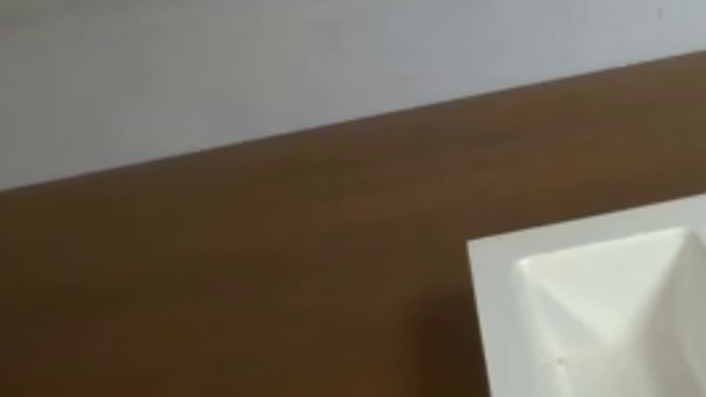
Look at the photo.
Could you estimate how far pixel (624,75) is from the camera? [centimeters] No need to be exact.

58 cm

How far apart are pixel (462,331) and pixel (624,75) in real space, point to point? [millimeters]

277 mm

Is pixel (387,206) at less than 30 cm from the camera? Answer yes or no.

No

